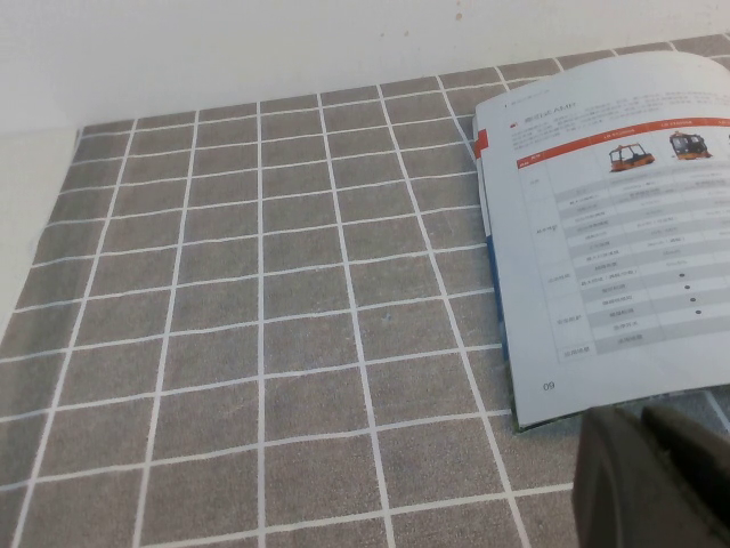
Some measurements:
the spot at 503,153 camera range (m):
0.471
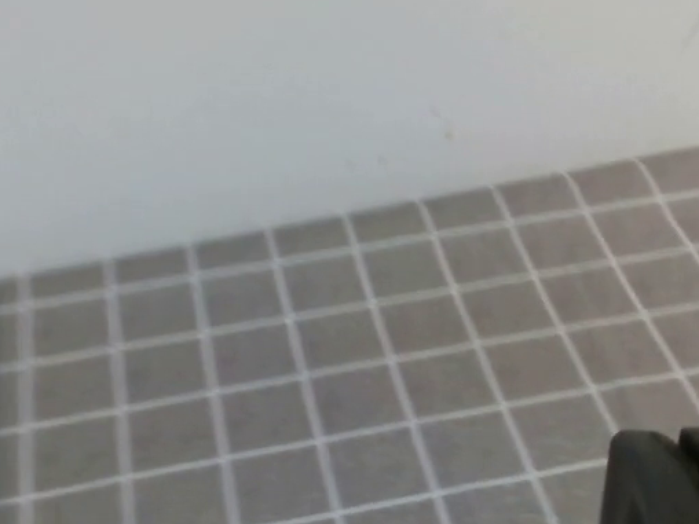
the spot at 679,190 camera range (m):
0.588
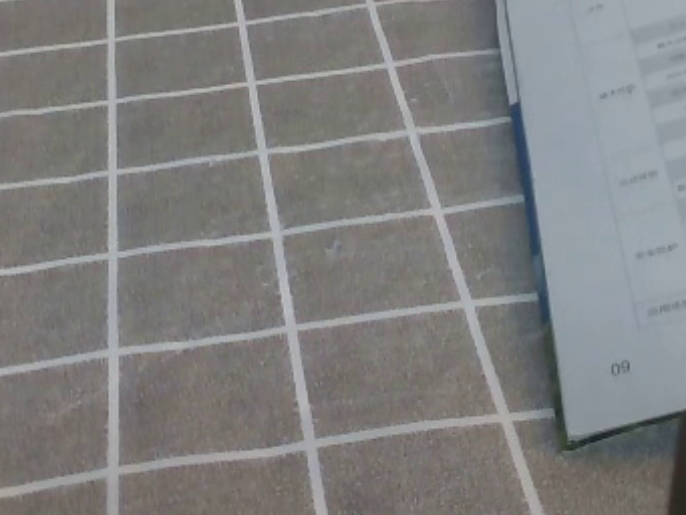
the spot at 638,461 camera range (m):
0.315
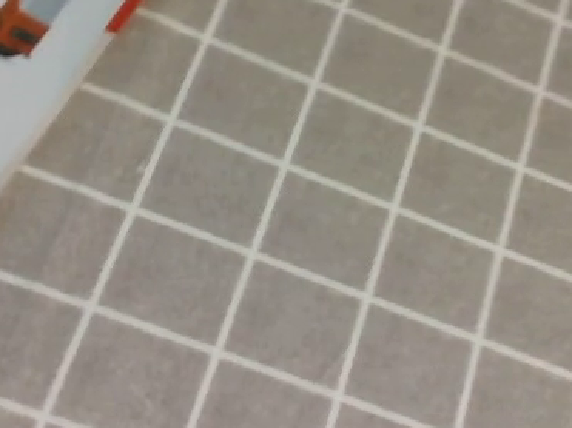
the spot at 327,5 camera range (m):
0.391
